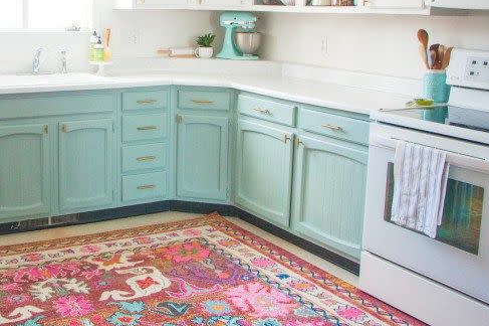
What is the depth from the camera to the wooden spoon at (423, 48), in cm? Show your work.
Edges: (421, 28), (429, 69)
Actual size across the view ≈ 21.4 cm
Apparent size = √((429 − 421)² + (69 − 28)²) = 42 px
Focal length ≈ 670 px
Distance from the camera = focal length × actual size ÷ apparent size = 670 × 21.4 ÷ 42 = 341.4 cm
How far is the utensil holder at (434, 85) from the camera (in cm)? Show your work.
Edges: (436, 70), (436, 104)
Actual size across the view ≈ 17.3 cm
Apparent size = 104 − 70 = 34 px
Distance from the camera = focal length × actual size ÷ apparent size = 670 × 17.3 ÷ 34 = 340.9 cm
